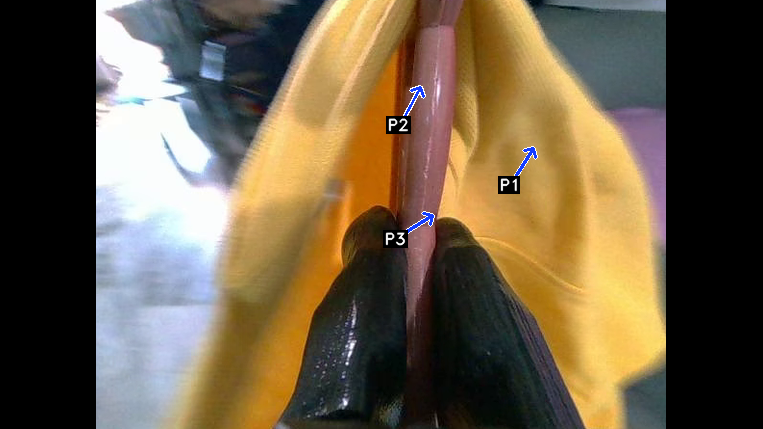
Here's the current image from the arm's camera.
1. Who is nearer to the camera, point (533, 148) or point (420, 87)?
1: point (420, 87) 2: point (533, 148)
1
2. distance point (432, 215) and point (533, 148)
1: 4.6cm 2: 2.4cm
1
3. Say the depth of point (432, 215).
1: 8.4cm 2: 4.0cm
1
